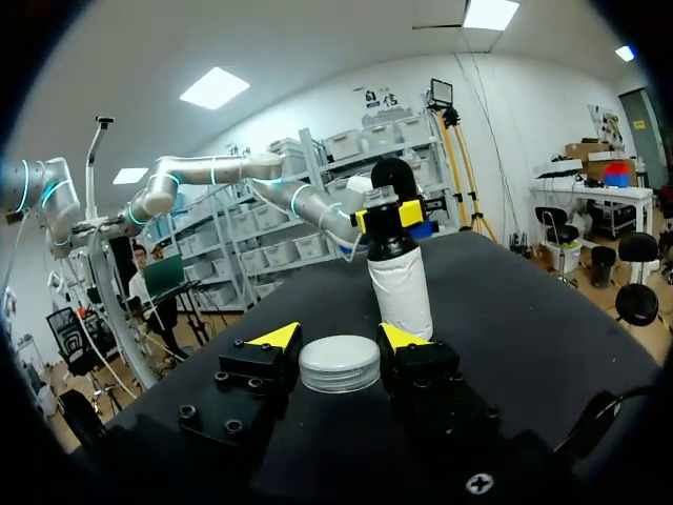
Estimate depth: the spot at 303,74.
Options: 1.26 m | 2.97 m | 0.82 m | 1.93 m
1.93 m
What's the depth to the spot at 210,275?
Options: 4.49 m | 2.77 m
2.77 m
Please tell me the depth of the spot at 187,369 as seen from the camera.
Options: 0.16 m | 0.30 m | 0.56 m | 1.07 m
0.30 m
What's the distance from my viewpoint to the spot at 308,156?
Options: 0.92 m | 1.87 m
1.87 m
Find the real distance, not the image one, between the spot at 187,369 and the spot at 202,314.
Options: 5.71 m | 3.24 m
3.24 m
Kindly provide the distance between the spot at 210,275 and the spot at 211,268.
Options: 0.02 m | 0.05 m | 0.09 m
0.09 m
